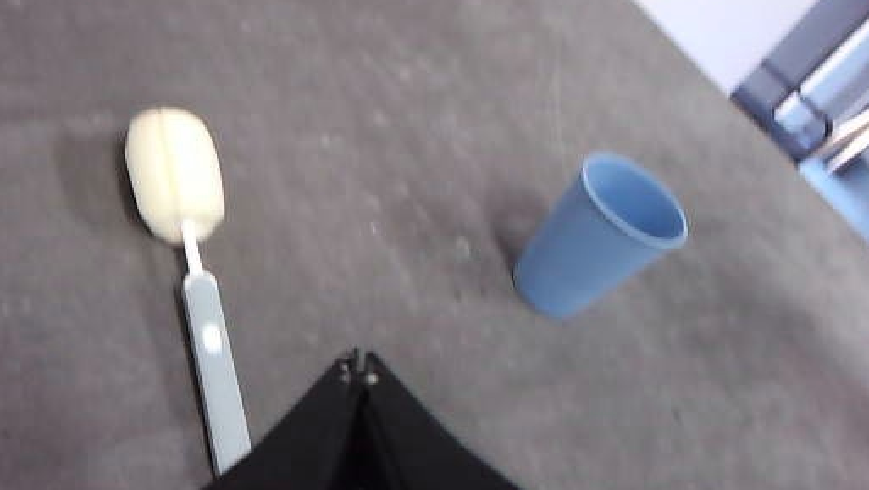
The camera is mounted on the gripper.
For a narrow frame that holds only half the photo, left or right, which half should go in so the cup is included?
right
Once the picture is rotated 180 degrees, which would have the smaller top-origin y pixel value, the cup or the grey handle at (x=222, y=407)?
the grey handle
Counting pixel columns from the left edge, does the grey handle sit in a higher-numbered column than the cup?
no
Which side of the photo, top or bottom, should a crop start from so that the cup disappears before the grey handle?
top
